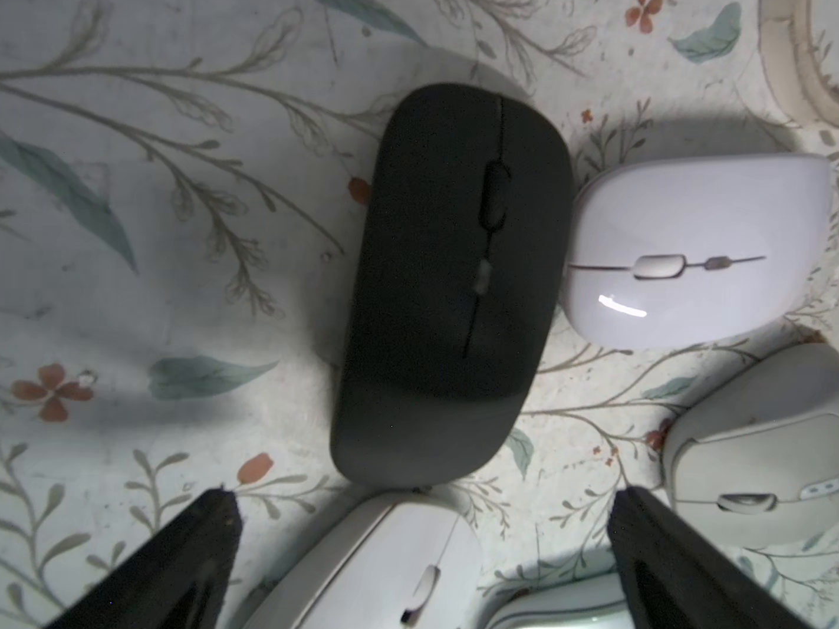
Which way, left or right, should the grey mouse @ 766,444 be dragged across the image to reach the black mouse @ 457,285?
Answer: left
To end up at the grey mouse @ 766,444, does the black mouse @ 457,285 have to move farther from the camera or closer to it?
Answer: farther
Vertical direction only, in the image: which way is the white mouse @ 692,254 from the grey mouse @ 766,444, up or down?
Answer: up
